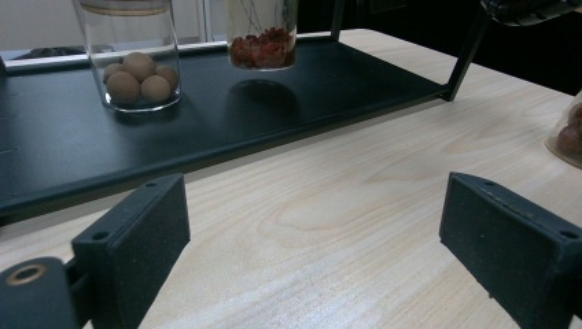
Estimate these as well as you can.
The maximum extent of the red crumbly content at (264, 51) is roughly 5.6 centimetres.
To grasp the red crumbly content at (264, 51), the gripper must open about 2.8 centimetres.
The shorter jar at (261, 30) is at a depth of 25.6 centimetres.
